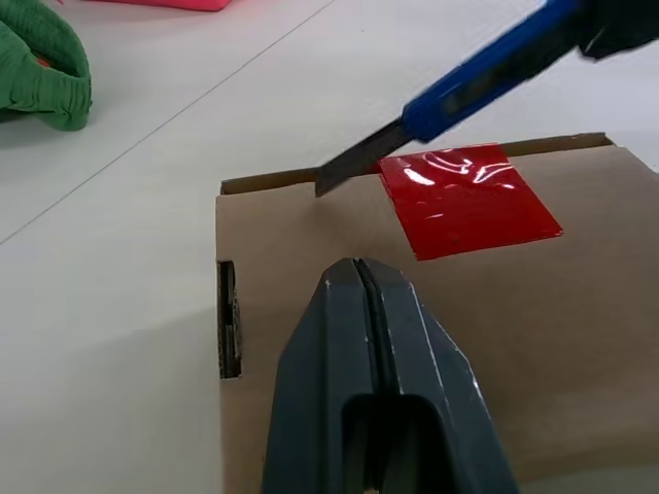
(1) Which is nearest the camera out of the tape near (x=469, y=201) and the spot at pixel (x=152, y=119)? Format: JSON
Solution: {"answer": "tape near (x=469, y=201)"}
